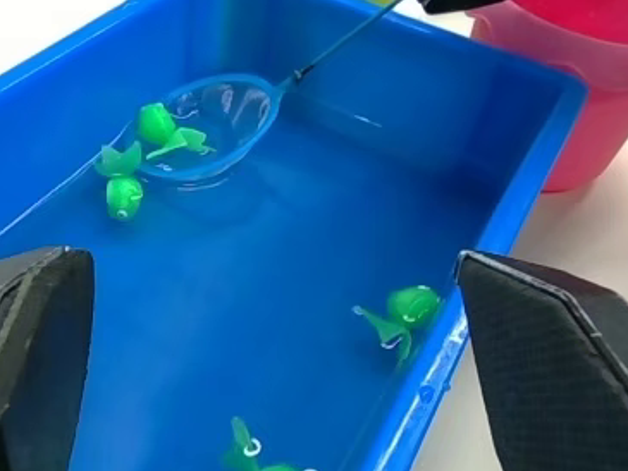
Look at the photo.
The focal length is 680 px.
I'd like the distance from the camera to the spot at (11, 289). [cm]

roughly 6.8 centimeters

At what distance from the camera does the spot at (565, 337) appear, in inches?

roughly 2.8 inches

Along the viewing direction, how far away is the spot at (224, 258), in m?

roughly 0.267 meters

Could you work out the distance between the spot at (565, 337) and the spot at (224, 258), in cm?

roughly 20.5 centimeters

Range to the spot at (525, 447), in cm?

roughly 7.9 centimeters

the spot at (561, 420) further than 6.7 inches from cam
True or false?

false

